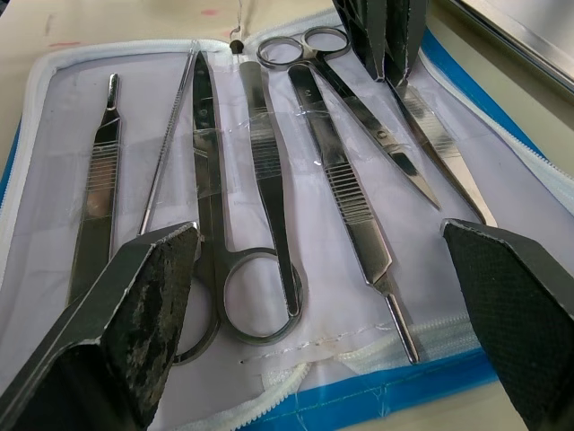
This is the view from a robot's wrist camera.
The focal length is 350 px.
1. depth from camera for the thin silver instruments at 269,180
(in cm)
11.7 centimetres.
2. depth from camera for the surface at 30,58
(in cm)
17.0 centimetres.
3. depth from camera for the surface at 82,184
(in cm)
11.9 centimetres.
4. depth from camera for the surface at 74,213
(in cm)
11.2 centimetres.
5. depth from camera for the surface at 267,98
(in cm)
14.3 centimetres.
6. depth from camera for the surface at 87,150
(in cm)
12.8 centimetres.
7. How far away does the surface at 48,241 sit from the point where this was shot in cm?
10.6 centimetres.
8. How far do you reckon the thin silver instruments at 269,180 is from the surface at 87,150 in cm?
6.9 centimetres.
